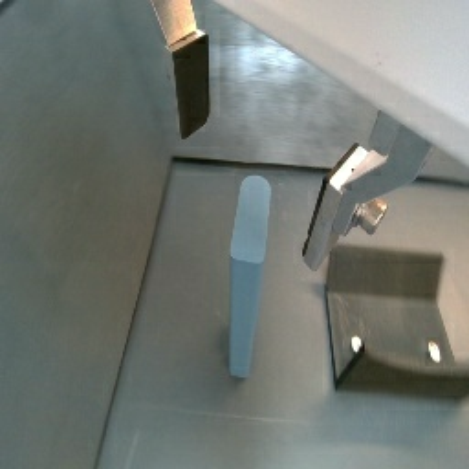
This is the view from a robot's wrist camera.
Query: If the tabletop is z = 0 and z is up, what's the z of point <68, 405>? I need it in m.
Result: Around 0.033 m
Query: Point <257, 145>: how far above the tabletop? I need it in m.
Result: Around 0.022 m
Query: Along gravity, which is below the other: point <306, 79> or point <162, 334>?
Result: Point <162, 334>
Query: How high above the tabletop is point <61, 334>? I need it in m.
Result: Around 0.052 m
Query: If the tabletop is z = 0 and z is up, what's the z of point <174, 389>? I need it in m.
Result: Around 0.000 m
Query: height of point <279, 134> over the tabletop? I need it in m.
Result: Around 0.031 m
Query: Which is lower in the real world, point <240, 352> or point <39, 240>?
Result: Point <240, 352>
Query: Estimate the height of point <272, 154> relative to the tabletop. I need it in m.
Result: Around 0.016 m
